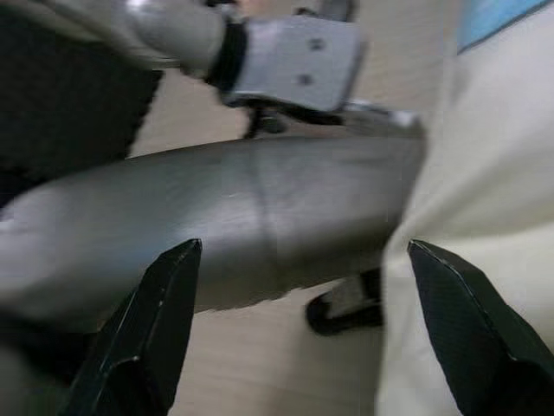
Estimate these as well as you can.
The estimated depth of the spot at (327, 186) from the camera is 19.0 cm.
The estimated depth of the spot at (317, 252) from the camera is 18.6 cm.
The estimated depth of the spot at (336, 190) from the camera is 18.9 cm.
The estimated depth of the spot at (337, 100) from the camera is 19.1 cm.
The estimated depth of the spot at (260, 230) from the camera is 18.0 cm.
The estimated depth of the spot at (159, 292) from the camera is 7.9 cm.
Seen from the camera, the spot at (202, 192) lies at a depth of 18.8 cm.
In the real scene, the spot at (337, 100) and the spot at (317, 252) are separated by 8.3 cm, point to point.
